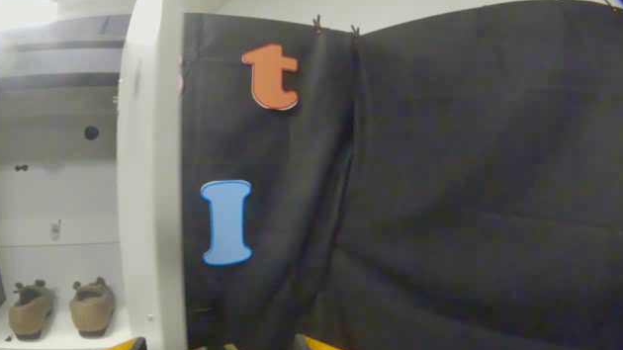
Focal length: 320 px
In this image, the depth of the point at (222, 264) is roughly 852 mm.
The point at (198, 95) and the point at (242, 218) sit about 412 mm from each other.
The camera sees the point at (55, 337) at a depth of 370 mm.
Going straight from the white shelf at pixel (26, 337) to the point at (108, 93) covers 651 mm.
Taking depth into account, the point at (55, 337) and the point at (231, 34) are 975 mm apart.
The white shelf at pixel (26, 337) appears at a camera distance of 329 mm.
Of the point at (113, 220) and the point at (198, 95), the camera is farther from the point at (198, 95).
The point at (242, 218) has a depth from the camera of 871 mm.
